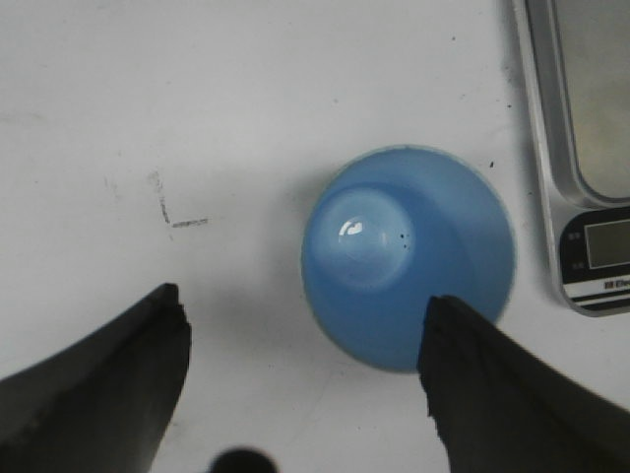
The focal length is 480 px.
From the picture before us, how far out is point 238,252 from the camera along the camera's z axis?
0.779 ft

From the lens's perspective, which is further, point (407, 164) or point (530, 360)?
point (407, 164)

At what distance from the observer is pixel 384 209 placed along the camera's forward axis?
244 mm

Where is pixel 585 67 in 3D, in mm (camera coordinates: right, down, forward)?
(121, -66, 218)

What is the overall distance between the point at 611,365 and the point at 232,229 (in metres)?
0.211

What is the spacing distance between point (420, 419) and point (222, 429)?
9.9cm

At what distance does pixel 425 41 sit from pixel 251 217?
0.413 feet

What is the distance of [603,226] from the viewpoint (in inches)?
9.23

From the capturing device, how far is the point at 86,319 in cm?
23.0

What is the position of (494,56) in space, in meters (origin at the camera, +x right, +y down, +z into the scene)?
(0.093, -0.082, 0.252)

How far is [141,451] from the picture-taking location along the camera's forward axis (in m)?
0.092

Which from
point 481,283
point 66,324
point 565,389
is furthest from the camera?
point 66,324

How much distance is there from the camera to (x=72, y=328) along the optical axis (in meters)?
0.229

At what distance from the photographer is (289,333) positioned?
0.240m

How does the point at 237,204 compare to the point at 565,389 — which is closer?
the point at 565,389

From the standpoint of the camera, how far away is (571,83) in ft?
0.716

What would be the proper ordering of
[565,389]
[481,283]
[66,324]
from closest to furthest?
[565,389]
[481,283]
[66,324]

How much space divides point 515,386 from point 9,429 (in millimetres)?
72

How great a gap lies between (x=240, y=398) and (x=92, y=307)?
0.083m

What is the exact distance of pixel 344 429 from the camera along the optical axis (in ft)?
0.796

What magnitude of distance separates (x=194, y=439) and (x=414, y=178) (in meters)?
0.162

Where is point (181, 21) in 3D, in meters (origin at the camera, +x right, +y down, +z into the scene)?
(-0.065, -0.094, 0.236)
